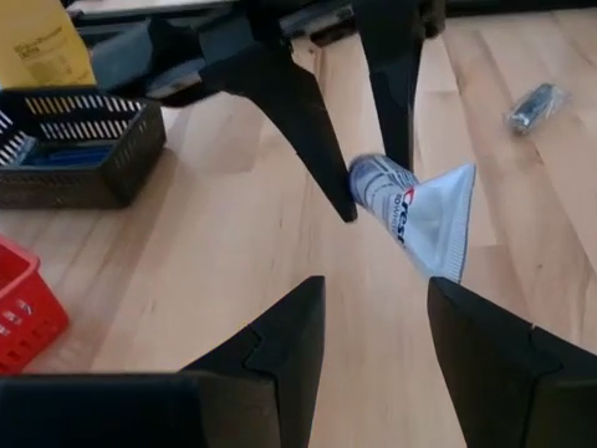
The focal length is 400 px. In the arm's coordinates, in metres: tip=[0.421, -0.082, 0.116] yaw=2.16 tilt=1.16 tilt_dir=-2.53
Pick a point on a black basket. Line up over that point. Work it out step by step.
Black basket: pixel (64, 116)
Where the gripper would land: (381, 443)
Error right in the picture ≈ -0.268 m
Error up in the picture ≈ 0.263 m
Picture right, in the arm's axes = (cos(yaw), sin(yaw)) = (cos(2.16), sin(2.16)) = (-0.556, 0.831)
Picture up, in the arm's axes = (-sin(yaw), cos(yaw)) = (-0.831, -0.556)
Move = error right * picture right + error up * picture up = -0.268 * (-0.556, 0.831) + 0.263 * (-0.831, -0.556) = (-0.070, -0.369) m
New position = tip + move = (0.421, -0.082) + (-0.070, -0.369) = (0.351, -0.451) m
Distance to move = sqrt((-0.070)^2 + (-0.369)^2) = 0.376 m
Lined up already (within 0.02 m)? 0.376 >= 0.02, so no
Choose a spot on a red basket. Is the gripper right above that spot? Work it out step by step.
Red basket: pixel (18, 321)
Where the gripper would land: (381, 443)
Error right in the picture ≈ -0.192 m
Error up in the picture ≈ 0.053 m
Picture right, in the arm's axes = (cos(yaw), sin(yaw)) = (cos(2.16), sin(2.16)) = (-0.556, 0.831)
Picture up, in the arm's axes = (-sin(yaw), cos(yaw)) = (-0.831, -0.556)
Move = error right * picture right + error up * picture up = -0.192 * (-0.556, 0.831) + 0.053 * (-0.831, -0.556) = (0.063, -0.189) m
New position = tip + move = (0.421, -0.082) + (0.063, -0.189) = (0.484, -0.271) m
Distance to move = sqrt(0.063^2 + (-0.189)^2) = 0.199 m
Lined up (within 0.02 m)? 0.199 >= 0.02, so no
